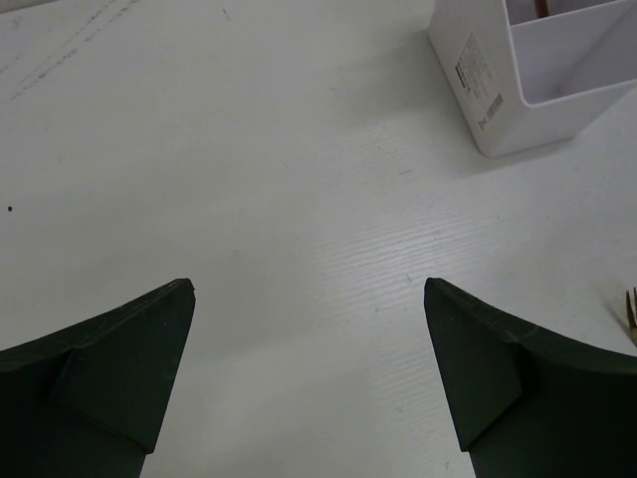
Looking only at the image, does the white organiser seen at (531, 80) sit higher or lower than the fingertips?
Higher.

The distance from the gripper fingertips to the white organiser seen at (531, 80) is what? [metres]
0.271 m.

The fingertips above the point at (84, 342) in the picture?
Yes.

